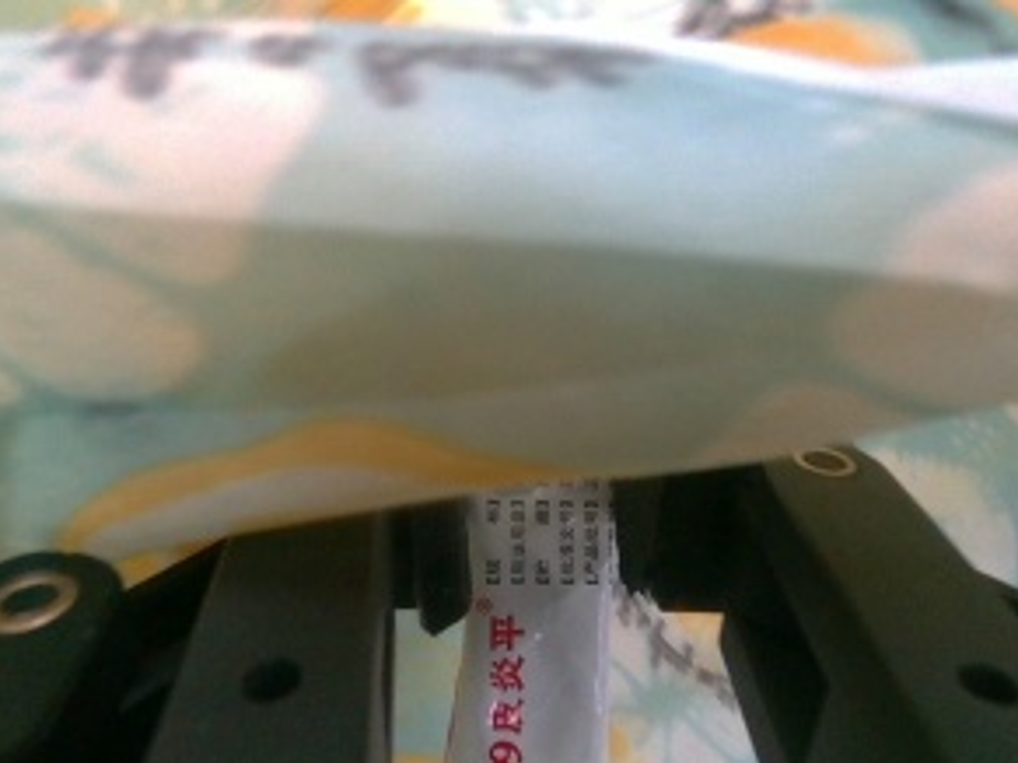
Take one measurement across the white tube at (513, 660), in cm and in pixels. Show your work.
Actual span: about 1.8 cm
Opposite edges: (463, 659), (606, 663)
Span in the image = sqrt((606 - 463)^2 + (663 - 659)^2) = 143 px
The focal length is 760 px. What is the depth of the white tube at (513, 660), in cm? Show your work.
Distance = focal length * actual span / span in the image = 760 * 1.8 / 143 = 9.6 cm
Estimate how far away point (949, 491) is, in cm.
16.8
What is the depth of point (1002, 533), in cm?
16.6
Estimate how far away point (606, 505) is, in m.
0.09
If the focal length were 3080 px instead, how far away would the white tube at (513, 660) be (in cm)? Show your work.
Distance = focal length * actual span / span in the image = 3080 * 1.8 / 143 = 38.8 cm
